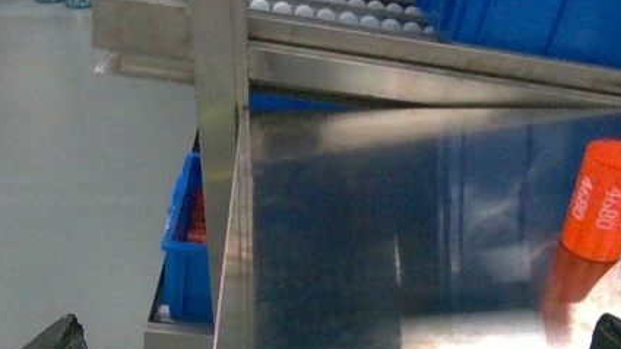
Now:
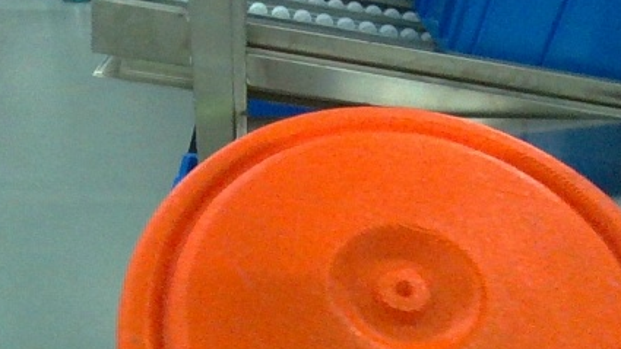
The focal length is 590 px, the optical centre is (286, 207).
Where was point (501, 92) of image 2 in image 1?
[507, 83]
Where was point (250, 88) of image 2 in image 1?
[252, 81]
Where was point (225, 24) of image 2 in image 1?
[226, 18]
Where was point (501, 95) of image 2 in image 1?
[507, 86]
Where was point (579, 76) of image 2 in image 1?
[584, 65]
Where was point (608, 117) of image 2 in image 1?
[615, 106]
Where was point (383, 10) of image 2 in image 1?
[385, 5]
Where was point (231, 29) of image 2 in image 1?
[232, 23]
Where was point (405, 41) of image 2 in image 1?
[408, 34]
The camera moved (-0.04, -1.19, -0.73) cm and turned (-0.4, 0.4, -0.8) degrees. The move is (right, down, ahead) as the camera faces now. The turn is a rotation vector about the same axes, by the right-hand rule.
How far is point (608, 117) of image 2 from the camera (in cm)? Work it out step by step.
Match in image 1: (615, 106)
Lens distortion: small
With the camera's turn undone = (615, 106) rotated by (0.4, -0.4, 0.8) degrees = (611, 107)
Disparity in y = 107 - 117 = -10 px
Pixels from centre = 107 - 207 = -100 px
Depth = (focal length × move down - pixels from centre × move ahead) / disparity = (590 × (-1.19) - (-100) × (-0.73)) / (-10) = (-702.1 - 73) / (-10) = -775.1 / (-10) = 77.5 cm
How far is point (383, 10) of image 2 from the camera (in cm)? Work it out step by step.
Match in image 1: (385, 5)
Lens distortion: small
With the camera's turn undone = (385, 5) rotated by (0.4, -0.4, 0.8) degrees = (384, 2)
Disparity in y = 2 - 10 = -8 px, too small to triangulate
Depth ≈ 113.5 cm
